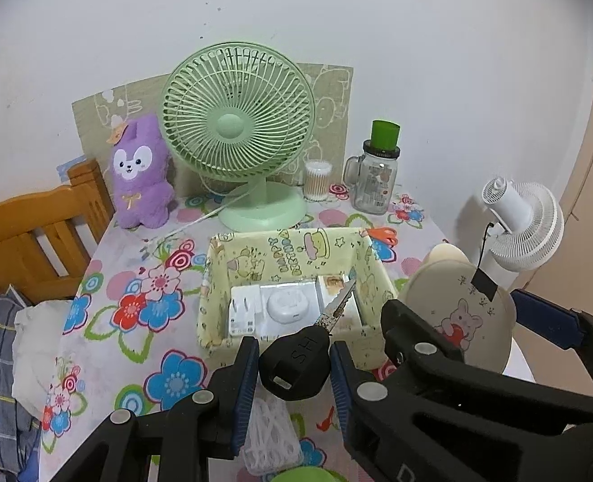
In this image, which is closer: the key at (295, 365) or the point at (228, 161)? key at (295, 365)
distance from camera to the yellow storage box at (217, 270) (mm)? 315
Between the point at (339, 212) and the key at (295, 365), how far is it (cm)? 47.0
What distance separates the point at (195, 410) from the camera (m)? 0.061
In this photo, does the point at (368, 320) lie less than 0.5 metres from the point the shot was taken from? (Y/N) Y
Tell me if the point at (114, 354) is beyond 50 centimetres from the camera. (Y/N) N
